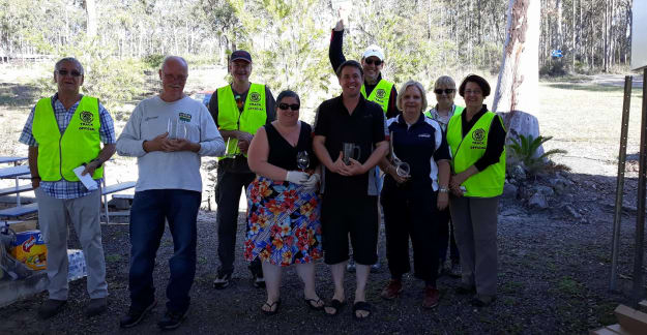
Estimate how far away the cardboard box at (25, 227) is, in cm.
472.7
